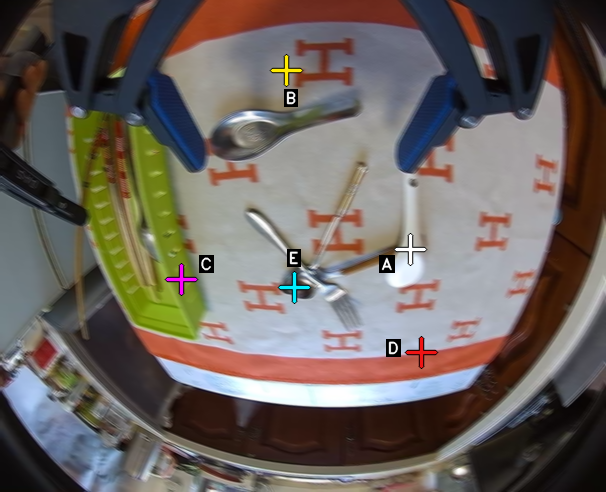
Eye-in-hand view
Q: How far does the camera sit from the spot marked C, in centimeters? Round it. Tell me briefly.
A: It's 22 cm away.
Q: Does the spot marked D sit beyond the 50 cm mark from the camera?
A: Nope
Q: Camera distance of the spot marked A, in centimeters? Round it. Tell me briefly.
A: Somewhere near 19 cm.
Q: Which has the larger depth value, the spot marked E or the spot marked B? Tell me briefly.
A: Probably the spot marked E.
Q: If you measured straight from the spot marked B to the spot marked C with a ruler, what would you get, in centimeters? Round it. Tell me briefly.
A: roughly 22 cm
